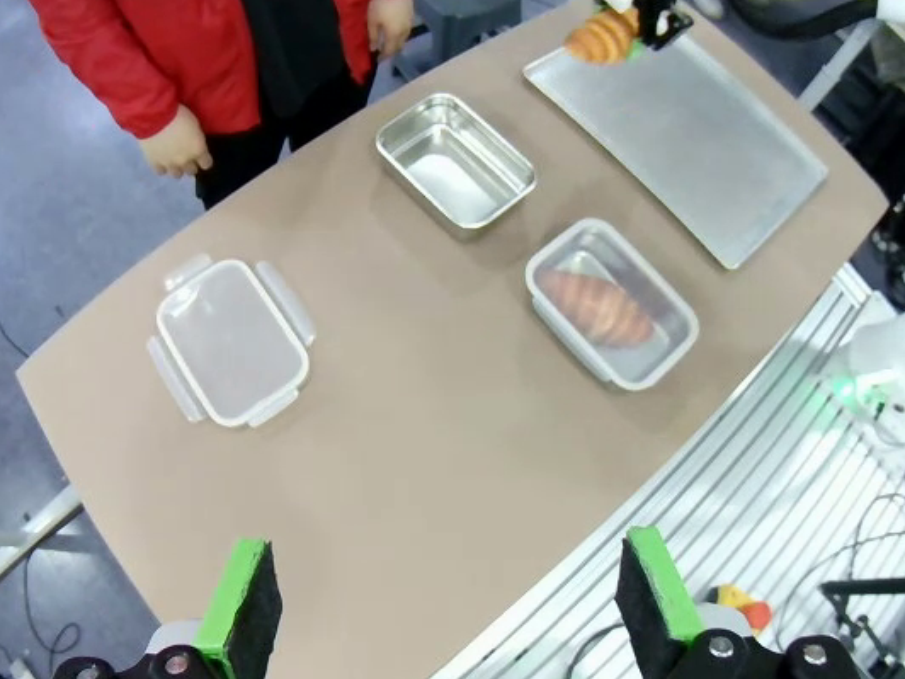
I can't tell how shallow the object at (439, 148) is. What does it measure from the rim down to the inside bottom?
4.7 centimetres
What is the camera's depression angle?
71 deg
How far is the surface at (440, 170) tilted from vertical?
87 deg
